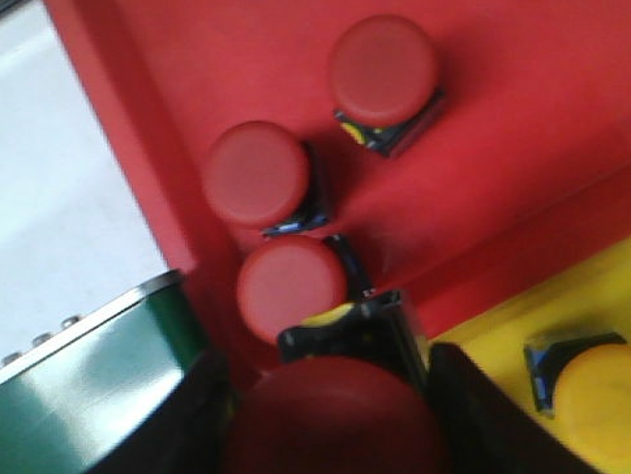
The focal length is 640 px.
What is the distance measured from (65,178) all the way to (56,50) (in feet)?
0.213

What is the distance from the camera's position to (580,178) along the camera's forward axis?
0.276 metres

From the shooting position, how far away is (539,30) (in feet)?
0.923

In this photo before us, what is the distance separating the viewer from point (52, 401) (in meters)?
0.242

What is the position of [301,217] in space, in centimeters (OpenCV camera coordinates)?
(-0.6, -0.8, 26.2)

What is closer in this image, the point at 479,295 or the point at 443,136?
the point at 479,295

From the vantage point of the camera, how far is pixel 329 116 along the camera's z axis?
0.296 metres

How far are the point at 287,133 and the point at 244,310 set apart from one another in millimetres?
63

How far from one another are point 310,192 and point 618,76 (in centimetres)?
14.2

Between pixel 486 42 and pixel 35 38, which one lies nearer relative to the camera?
pixel 486 42

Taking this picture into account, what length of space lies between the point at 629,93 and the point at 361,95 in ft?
0.429

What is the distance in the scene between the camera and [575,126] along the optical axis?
0.277 metres

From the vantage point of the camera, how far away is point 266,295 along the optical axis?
0.220 meters

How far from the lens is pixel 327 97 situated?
297mm

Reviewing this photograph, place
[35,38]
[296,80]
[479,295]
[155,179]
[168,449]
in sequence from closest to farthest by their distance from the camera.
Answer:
1. [168,449]
2. [479,295]
3. [155,179]
4. [296,80]
5. [35,38]

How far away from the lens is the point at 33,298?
32.1 centimetres

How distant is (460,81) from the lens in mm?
287

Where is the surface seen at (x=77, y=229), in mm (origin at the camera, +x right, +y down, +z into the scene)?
(-117, -4, 319)

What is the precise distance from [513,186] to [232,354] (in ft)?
0.460

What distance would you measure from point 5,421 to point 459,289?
17.9 cm

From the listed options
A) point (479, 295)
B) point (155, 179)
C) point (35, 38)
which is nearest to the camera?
point (479, 295)

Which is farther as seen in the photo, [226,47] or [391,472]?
[226,47]

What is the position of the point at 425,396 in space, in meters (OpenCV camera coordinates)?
(0.019, 0.027, 0.111)
